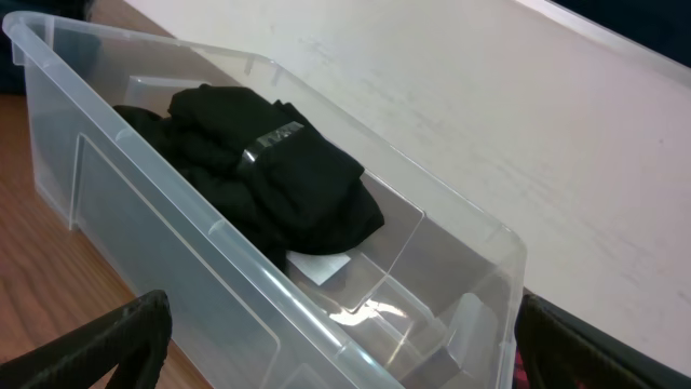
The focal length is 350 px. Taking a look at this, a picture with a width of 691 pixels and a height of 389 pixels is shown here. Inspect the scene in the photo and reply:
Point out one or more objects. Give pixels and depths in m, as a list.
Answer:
- container [163,217]: 0.195 m
- black clothing [271,162]: 0.313 m
- white label [319,266]: 0.350 m

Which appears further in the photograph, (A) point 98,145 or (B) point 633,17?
(B) point 633,17

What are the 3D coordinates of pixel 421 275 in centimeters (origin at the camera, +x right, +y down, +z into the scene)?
(9.1, 9.4, 40.4)

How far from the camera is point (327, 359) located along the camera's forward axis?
147 millimetres

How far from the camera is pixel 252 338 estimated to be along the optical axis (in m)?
0.188

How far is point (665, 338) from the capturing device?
56.2 cm

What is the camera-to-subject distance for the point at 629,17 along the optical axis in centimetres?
48.2

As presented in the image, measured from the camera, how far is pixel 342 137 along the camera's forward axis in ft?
1.368

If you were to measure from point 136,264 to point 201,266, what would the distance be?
88mm

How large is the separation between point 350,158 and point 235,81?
0.177 metres

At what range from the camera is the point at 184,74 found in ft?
1.195

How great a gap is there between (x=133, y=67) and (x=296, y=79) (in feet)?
0.596

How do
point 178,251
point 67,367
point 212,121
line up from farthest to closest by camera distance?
point 212,121 → point 178,251 → point 67,367

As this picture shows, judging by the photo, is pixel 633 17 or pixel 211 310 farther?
pixel 633 17

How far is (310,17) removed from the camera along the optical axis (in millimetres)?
656

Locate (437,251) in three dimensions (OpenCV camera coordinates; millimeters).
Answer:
(106, 65, 389)

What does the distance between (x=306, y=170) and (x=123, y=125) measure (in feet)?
0.521

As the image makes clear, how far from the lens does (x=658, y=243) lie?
533mm
